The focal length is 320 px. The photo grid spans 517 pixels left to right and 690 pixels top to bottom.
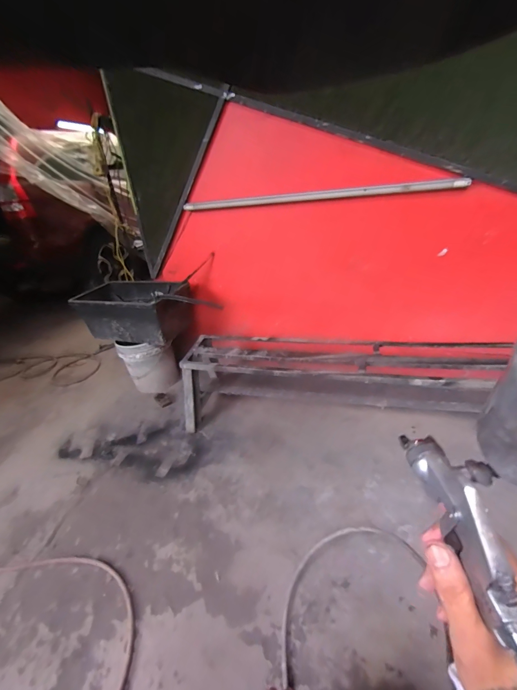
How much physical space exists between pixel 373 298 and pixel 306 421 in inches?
26.50

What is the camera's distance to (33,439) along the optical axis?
144.1 centimetres

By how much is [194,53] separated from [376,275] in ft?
3.807

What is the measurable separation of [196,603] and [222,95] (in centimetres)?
177.8

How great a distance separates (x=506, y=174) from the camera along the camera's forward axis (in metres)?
1.152

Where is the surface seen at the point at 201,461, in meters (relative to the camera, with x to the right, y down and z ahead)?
(-0.235, 0.476, 1.297)

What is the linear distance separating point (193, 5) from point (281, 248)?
91.1 cm

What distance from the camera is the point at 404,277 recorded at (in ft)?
4.777

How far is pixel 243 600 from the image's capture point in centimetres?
85.5

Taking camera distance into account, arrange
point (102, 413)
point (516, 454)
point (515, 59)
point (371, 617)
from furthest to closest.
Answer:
point (102, 413) → point (515, 59) → point (371, 617) → point (516, 454)

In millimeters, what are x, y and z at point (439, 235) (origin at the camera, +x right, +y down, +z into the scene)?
(760, -460, 1328)

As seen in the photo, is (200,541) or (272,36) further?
(272,36)

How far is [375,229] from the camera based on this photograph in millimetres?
1427

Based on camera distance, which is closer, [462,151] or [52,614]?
[52,614]

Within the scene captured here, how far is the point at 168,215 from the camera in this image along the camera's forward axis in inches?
63.18

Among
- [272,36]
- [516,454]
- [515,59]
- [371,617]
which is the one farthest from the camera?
[272,36]

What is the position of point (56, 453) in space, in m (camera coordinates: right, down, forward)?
(-0.886, 0.475, 1.392)

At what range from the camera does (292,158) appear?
1335 mm

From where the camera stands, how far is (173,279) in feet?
5.575

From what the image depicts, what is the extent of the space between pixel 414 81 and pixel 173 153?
100.1cm

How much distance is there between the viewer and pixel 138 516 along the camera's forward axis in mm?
1094

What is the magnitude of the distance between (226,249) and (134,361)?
73.3cm

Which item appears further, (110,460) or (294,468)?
(110,460)
